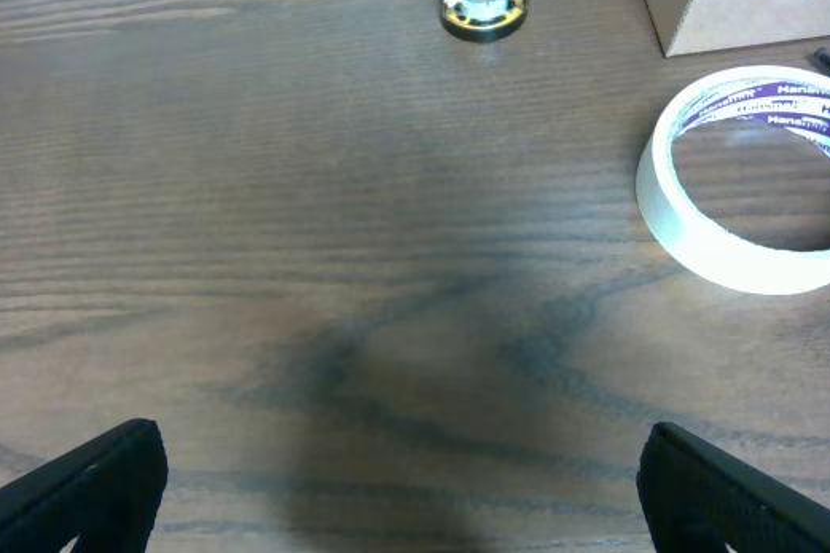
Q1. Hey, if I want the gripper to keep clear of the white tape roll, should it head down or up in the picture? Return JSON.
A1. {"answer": "down"}

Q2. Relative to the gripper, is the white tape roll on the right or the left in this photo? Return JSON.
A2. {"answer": "right"}

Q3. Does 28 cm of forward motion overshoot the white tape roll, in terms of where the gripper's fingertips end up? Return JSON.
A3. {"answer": true}

